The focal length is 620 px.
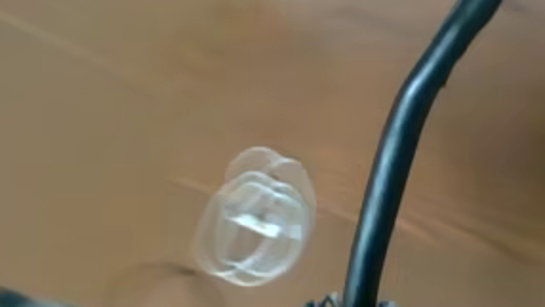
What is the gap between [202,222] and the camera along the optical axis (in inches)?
32.67

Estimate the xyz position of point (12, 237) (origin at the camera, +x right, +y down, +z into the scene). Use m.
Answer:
(-0.338, 0.110, 0.858)

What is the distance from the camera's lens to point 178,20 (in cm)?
97.2

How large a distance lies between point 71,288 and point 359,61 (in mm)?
523

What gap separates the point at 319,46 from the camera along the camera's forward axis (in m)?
0.77

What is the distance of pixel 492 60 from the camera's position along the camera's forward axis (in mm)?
564

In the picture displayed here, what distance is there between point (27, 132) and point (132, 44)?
0.631 ft

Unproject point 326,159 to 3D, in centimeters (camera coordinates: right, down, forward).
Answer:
(6.3, 0.6, 69.2)

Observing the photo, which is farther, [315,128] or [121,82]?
[121,82]

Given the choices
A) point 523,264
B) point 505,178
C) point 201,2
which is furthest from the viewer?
point 201,2

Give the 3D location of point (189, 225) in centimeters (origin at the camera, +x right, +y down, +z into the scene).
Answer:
(-10.8, 9.7, 85.1)

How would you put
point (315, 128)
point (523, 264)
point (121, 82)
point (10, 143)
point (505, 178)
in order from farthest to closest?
point (121, 82), point (10, 143), point (315, 128), point (505, 178), point (523, 264)

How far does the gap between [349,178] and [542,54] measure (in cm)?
23.3

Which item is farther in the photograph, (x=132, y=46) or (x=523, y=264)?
(x=132, y=46)

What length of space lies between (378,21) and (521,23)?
0.19 meters

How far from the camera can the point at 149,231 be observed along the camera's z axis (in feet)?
3.02

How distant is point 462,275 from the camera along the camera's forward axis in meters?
0.52

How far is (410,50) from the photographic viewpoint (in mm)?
648

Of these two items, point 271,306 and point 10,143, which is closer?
point 271,306

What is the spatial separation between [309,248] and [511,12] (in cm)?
31.7

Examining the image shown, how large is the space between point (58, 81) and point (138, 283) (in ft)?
0.98

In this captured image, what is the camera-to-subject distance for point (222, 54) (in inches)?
36.94

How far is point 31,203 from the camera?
0.87 m
